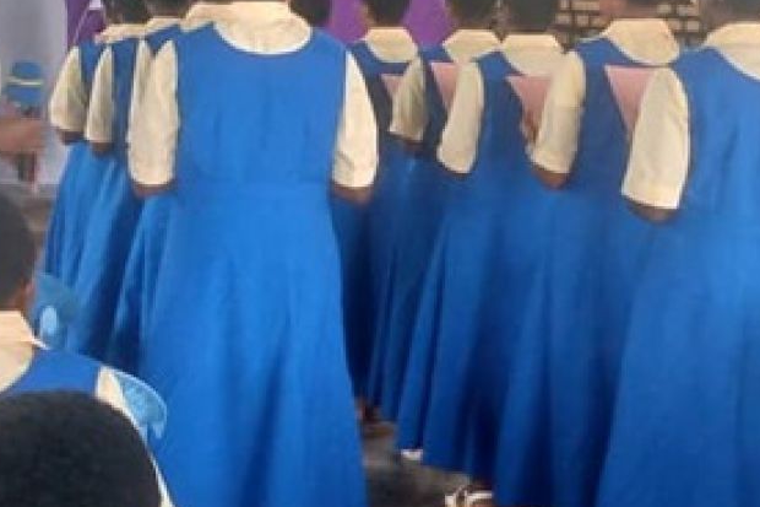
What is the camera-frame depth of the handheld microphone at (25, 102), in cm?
386.7
